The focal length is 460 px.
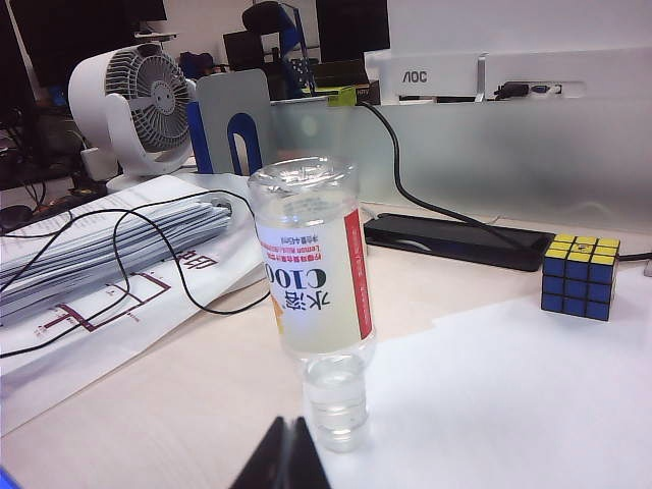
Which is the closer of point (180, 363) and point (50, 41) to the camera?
point (180, 363)

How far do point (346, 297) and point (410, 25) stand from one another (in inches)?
29.74

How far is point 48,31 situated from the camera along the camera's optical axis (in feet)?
4.768

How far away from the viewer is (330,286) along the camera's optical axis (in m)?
0.267

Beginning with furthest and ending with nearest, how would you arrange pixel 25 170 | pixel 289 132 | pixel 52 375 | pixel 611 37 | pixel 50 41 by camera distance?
1. pixel 50 41
2. pixel 25 170
3. pixel 289 132
4. pixel 611 37
5. pixel 52 375

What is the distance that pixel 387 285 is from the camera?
1.754ft

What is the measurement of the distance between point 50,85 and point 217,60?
2.668 m

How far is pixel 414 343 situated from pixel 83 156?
38.08 inches

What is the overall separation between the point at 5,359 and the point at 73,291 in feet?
0.353

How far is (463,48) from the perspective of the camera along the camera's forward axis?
2.630 feet

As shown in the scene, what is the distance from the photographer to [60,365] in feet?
1.472

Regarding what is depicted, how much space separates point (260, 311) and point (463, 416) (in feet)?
0.836

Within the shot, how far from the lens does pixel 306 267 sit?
259 mm

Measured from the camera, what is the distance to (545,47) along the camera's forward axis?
27.50 inches

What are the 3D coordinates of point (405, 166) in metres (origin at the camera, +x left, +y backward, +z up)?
(-0.118, -0.738, 0.122)

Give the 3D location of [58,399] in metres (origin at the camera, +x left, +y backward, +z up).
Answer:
(0.244, -0.415, -0.140)

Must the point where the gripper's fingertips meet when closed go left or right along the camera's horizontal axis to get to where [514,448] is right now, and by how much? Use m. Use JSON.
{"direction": "right", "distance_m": 0.131}

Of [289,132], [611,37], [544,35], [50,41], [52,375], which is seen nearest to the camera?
[52,375]

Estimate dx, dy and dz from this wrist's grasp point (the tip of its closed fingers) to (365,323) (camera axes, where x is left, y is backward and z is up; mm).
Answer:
(-30, -194, -13)

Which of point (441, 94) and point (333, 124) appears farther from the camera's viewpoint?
point (441, 94)

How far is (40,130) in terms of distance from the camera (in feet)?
3.554

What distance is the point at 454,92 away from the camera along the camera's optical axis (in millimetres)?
843

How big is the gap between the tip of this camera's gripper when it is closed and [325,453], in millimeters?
259

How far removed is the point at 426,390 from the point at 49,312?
16.34 inches

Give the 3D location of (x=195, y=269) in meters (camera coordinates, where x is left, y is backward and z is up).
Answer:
(0.167, -0.566, -0.032)

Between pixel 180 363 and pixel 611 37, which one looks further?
pixel 611 37

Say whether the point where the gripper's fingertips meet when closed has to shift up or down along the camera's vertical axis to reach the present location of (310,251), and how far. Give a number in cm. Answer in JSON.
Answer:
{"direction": "up", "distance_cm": 3.3}
